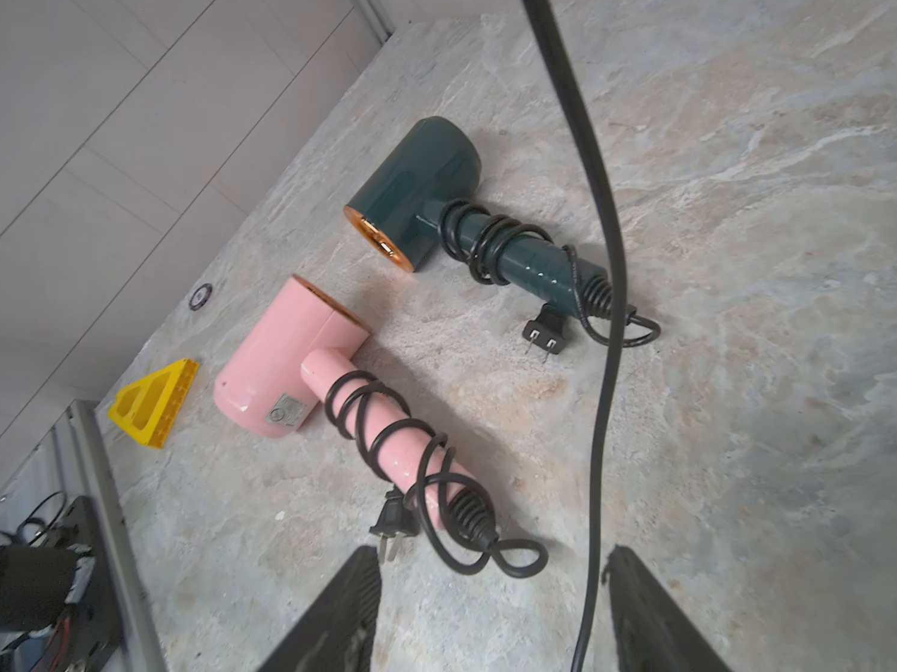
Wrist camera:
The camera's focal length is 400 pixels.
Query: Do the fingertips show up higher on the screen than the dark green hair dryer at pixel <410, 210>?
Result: nope
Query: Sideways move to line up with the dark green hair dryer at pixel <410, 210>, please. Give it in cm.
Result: 7 cm left
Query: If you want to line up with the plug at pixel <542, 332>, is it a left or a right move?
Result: right
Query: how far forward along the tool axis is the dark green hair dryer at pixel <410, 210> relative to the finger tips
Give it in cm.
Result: about 28 cm
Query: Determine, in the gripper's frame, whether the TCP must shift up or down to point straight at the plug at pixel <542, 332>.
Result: down
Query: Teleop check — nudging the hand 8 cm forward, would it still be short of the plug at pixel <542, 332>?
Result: yep
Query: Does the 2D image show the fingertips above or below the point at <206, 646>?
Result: above
